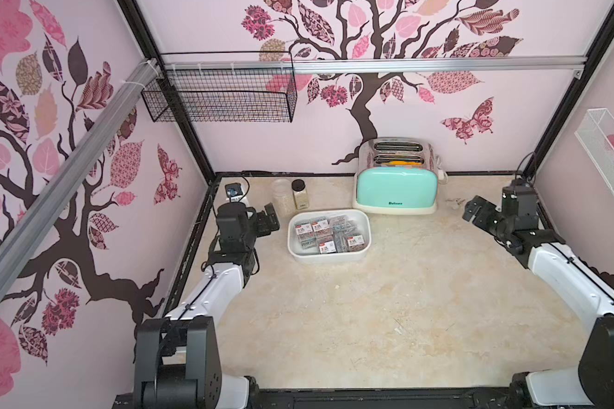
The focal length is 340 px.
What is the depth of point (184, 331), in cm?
46.4
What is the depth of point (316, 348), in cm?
85.2
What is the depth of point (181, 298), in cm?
93.7
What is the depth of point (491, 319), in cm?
89.3
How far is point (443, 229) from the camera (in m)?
1.08
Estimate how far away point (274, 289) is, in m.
0.95
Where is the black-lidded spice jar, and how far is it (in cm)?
(300, 201), 109.8 cm
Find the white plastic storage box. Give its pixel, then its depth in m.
(325, 236), 1.014 m
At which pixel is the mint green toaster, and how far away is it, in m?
(397, 175), 0.995 m
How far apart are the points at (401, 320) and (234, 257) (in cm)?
47.9
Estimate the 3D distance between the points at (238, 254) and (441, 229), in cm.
65.3
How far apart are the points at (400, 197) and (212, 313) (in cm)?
70.5
